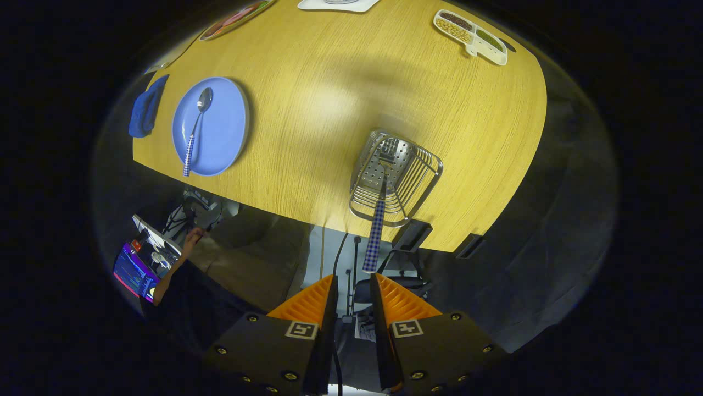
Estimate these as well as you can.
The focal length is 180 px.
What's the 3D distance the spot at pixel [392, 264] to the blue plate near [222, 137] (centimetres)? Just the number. 140
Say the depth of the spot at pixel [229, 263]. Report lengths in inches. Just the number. 13
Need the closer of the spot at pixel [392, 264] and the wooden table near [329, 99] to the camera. wooden table near [329, 99]
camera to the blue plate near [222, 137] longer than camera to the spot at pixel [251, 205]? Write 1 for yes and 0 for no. 0
